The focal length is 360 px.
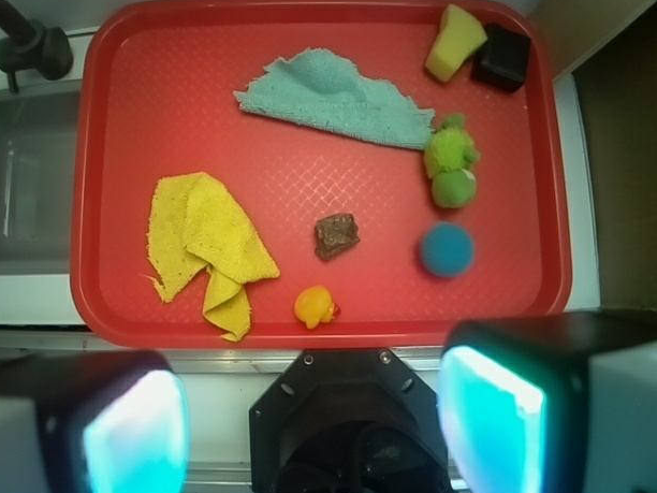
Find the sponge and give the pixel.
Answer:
(454, 42)

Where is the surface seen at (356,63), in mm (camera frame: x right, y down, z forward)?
(26, -163, 313)

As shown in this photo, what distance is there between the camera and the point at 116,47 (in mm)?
301

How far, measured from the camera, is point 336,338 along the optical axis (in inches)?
10.83

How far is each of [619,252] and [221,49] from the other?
1.283 feet

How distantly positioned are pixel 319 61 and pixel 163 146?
0.497ft

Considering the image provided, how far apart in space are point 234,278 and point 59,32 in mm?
278

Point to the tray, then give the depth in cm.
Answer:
[311,329], 28.1 cm

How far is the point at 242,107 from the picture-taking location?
30.0 centimetres

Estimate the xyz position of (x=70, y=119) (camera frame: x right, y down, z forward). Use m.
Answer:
(-0.233, -0.115, 0.297)

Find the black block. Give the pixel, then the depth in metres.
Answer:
(501, 59), 0.295 metres

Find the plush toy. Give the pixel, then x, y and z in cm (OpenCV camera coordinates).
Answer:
(452,165), at (9.6, -6.2, 27.4)

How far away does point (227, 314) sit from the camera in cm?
27.7

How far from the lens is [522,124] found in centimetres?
31.5

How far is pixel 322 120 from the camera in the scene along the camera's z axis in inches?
11.80

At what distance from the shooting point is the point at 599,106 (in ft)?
0.998

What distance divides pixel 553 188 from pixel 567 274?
73mm

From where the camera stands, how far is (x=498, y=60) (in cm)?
29.5

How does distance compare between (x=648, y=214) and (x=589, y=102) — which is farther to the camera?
(x=589, y=102)
